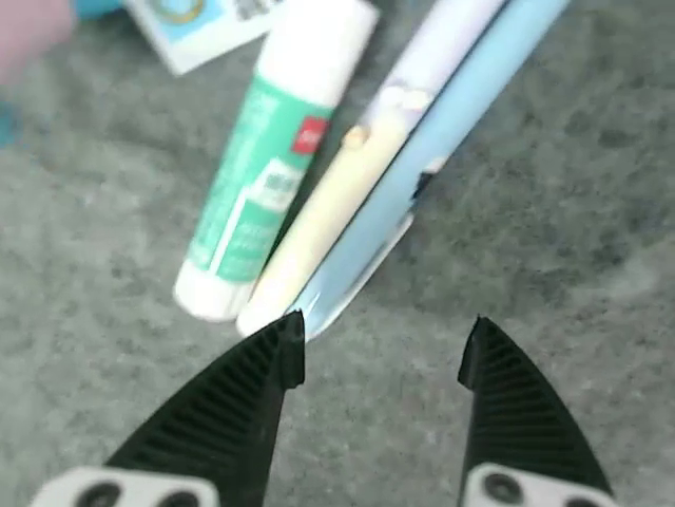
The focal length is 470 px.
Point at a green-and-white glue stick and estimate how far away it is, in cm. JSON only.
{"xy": [280, 158], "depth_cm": 11.5}
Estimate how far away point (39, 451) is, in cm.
17.4
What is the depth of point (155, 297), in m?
0.15
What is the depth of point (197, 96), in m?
0.13
